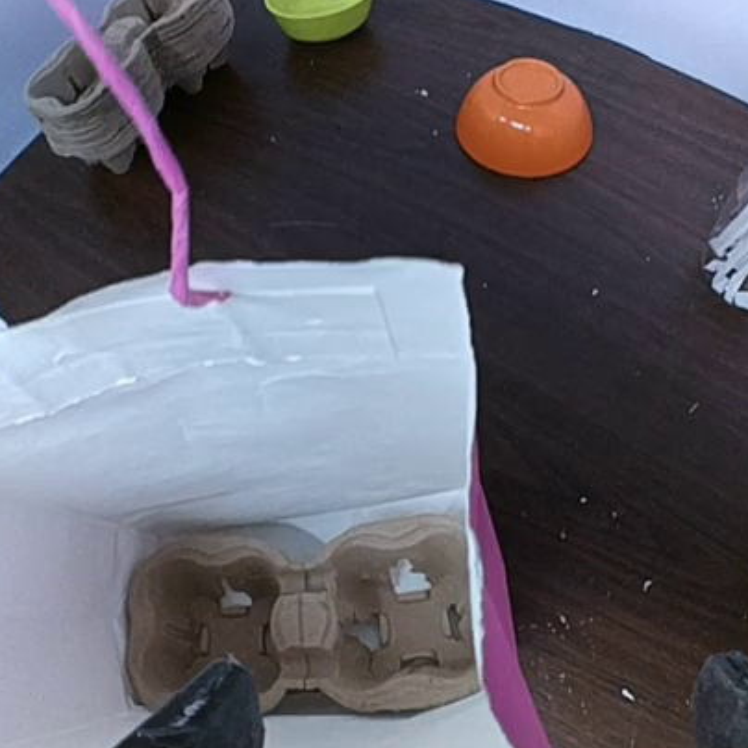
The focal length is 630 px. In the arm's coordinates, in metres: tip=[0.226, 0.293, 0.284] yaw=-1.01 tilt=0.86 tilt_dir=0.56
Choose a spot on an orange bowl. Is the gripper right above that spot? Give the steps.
Orange bowl: pixel (523, 124)
Spot straight below the gripper: (475, 663)
Error right in the image ~ 0.044 m
Error up in the image ~ 0.378 m
Image right, in the arm's axes = (cos(yaw), sin(yaw)) = (cos(-1.01), sin(-1.01)) = (0.532, -0.847)
Image up, in the arm's axes = (-sin(yaw), cos(yaw)) = (0.847, 0.532)
Move = error right * image right + error up * image up = 0.044 * (0.532, -0.847) + 0.378 * (0.847, 0.532) = (0.344, 0.164) m
Target = tip + move = (0.226, 0.293) + (0.344, 0.164) = (0.570, 0.457) m
Distance to move = sqrt(0.344**2 + 0.164**2) = 0.381 m
Lined up (within 0.02 m)? 0.381 >= 0.02, so no
